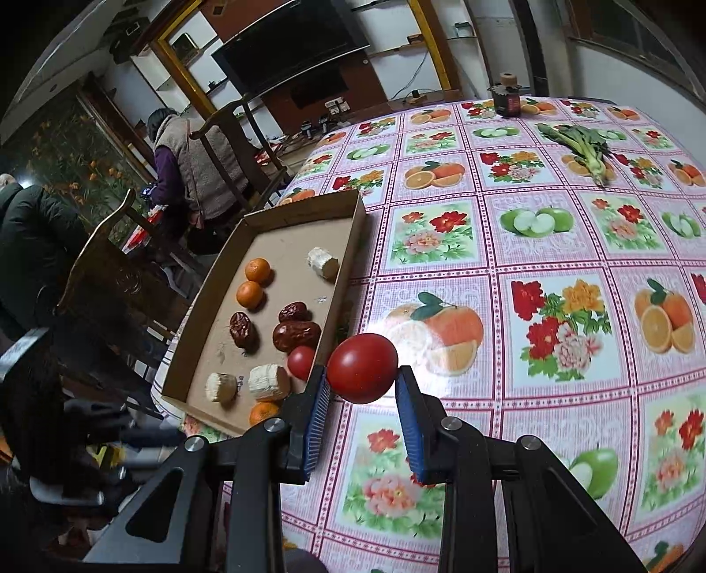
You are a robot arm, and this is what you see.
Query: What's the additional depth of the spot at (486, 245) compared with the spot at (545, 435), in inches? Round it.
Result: 4
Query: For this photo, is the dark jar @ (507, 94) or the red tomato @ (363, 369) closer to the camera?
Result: red tomato
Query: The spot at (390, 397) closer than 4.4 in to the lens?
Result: no
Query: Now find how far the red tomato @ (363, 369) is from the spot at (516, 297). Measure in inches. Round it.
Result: 7
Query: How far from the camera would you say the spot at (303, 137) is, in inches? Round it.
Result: 82
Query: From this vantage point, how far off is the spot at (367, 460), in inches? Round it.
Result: 7
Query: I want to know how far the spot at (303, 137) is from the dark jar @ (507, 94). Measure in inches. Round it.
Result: 87
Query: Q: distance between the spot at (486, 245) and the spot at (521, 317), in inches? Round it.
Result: 3
